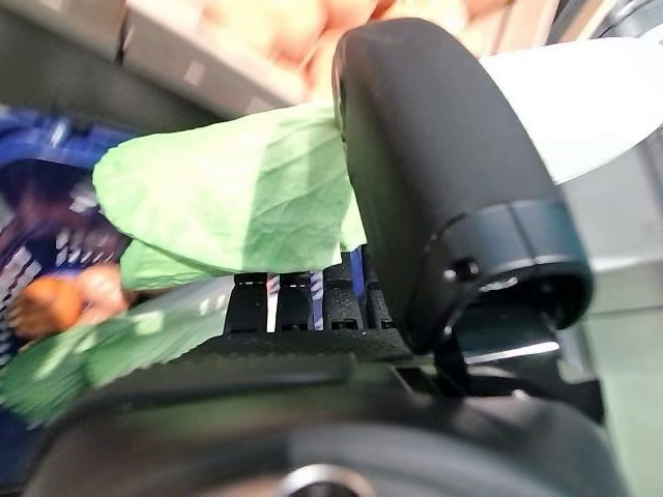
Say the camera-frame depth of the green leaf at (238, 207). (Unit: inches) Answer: Approximately 5.0 inches.
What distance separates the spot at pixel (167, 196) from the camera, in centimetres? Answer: That's 12.6 centimetres.
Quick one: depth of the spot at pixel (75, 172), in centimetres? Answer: I'd estimate 31.1 centimetres.
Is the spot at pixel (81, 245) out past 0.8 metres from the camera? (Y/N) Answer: N
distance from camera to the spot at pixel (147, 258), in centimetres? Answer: About 13.1 centimetres from the camera.
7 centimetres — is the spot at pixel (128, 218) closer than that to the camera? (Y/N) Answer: N
